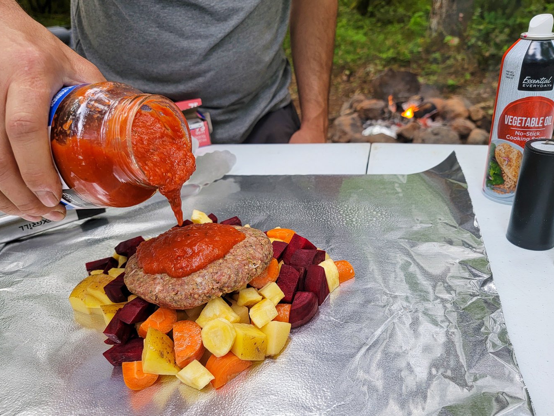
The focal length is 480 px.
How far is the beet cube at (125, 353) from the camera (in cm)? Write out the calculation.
Endpoints: (102, 355), (143, 345)
Real span ≈ 3.3 cm
Apparent span = √((143 − 102)² + (355 − 345)²) = 42 px
Distance from the camera = focal length × real span ÷ apparent span = 480 × 3.3 ÷ 42 = 37.7 cm
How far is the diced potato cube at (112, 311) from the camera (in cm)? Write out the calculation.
Endpoints: (101, 309), (126, 303)
Real span ≈ 2.3 cm
Apparent span = √((126 − 101)² + (309 − 303)²) = 26 px
Distance from the camera = focal length × real span ÷ apparent span = 480 × 2.3 ÷ 26 = 42.5 cm
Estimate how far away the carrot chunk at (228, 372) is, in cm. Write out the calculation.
Endpoints: (213, 387), (251, 361)
Real span ≈ 3.5 cm
Apparent span = √((251 − 213)² + (387 − 361)²) = 46 px
Distance from the camera = focal length × real span ÷ apparent span = 480 × 3.5 ÷ 46 = 36.5 cm
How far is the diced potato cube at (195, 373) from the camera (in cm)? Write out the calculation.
Endpoints: (184, 367), (204, 387)
Real span ≈ 2.1 cm
Apparent span = √((204 − 184)² + (387 − 367)²) = 28 px
Distance from the camera = focal length × real span ÷ apparent span = 480 × 2.1 ÷ 28 = 36.0 cm
